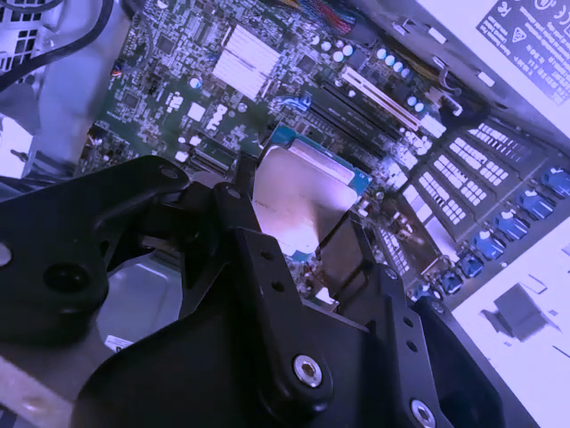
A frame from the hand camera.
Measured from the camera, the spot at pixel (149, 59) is 297 millimetres away.
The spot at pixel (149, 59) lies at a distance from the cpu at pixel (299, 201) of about 231 millimetres.
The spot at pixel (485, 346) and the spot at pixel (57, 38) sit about 655 millimetres from each other.
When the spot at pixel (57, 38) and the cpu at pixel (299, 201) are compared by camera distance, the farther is the spot at pixel (57, 38).
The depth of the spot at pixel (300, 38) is 290 millimetres.
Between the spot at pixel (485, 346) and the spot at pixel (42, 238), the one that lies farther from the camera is the spot at pixel (485, 346).
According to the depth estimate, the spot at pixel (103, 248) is 81 millimetres from the camera.
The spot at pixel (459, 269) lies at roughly 273 millimetres from the camera.
